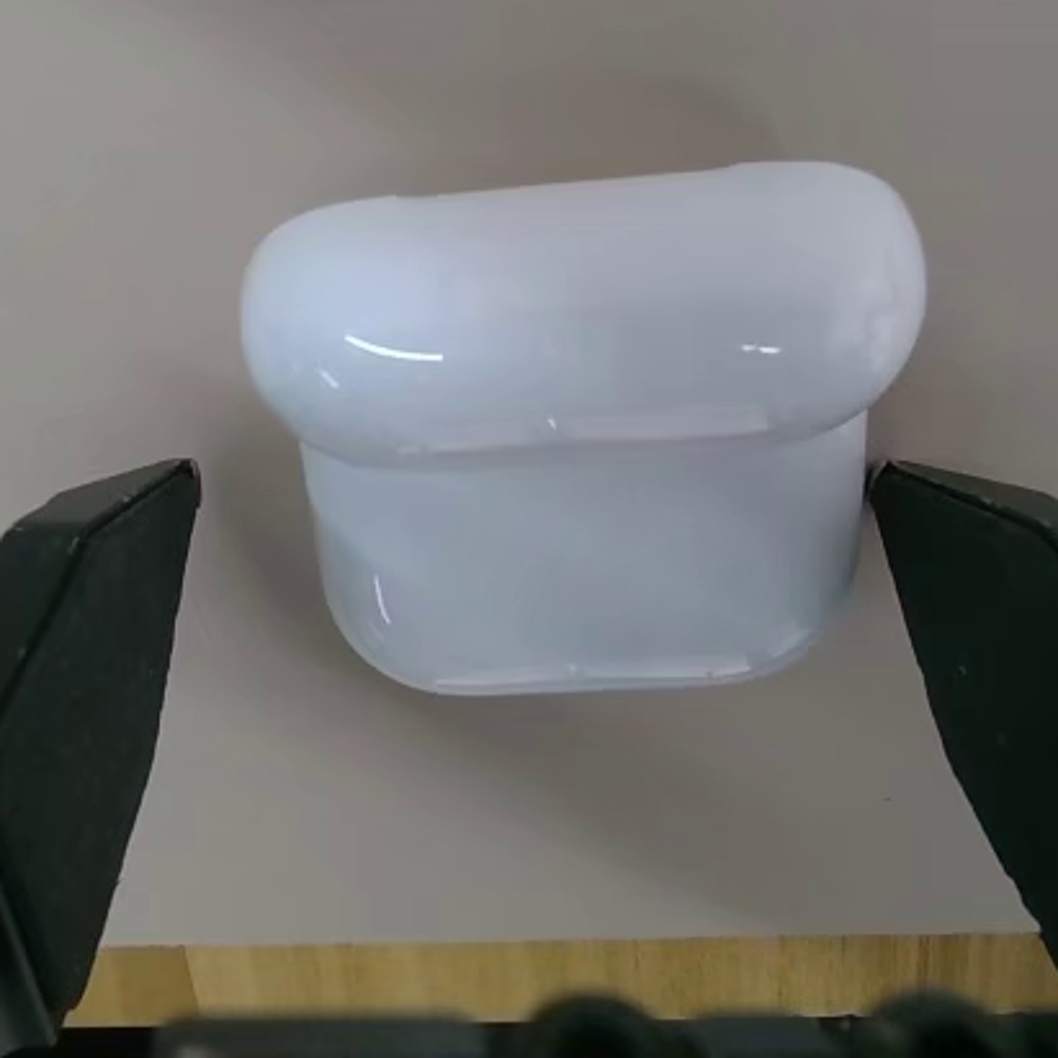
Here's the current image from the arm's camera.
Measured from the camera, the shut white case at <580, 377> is 2.9in away.
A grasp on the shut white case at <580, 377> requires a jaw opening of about 1.9in.
